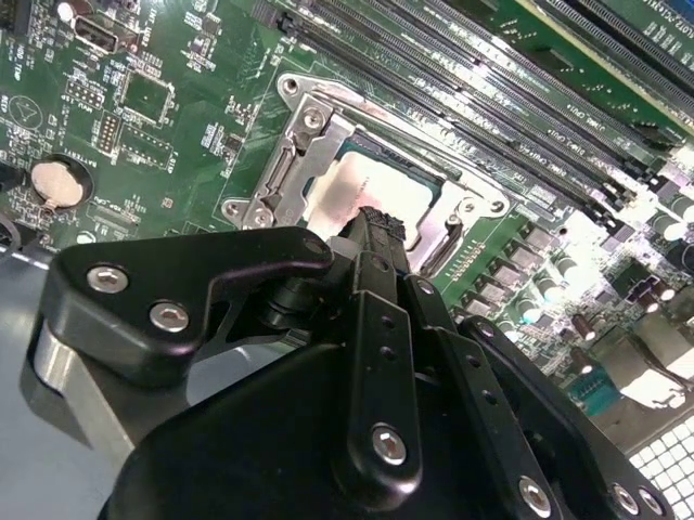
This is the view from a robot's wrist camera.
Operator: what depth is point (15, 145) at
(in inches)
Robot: I'd say 6.7 inches.
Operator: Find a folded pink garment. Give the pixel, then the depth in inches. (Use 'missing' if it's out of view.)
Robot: missing
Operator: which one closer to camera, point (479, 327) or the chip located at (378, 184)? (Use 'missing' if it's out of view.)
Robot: It looks like point (479, 327) is nearer.
